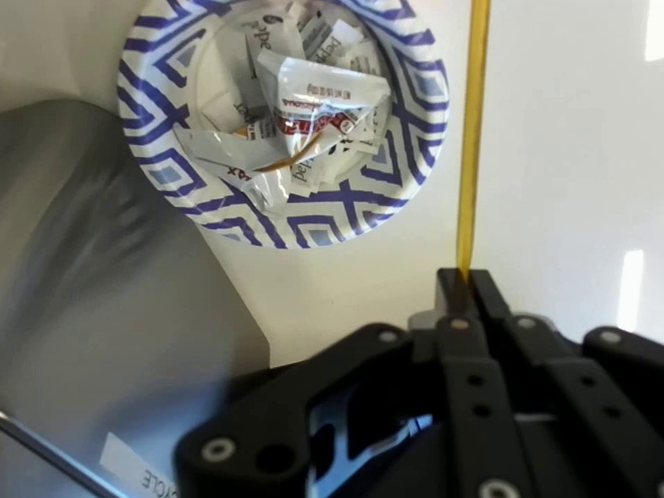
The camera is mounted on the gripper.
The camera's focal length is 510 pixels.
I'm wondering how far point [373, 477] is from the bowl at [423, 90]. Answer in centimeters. 18.8 cm
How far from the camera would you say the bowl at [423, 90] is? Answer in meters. 0.232 m
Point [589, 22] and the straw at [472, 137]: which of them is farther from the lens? Point [589, 22]
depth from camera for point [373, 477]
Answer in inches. 3.3 in
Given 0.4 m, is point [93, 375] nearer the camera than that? Yep
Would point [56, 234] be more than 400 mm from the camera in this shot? Nope
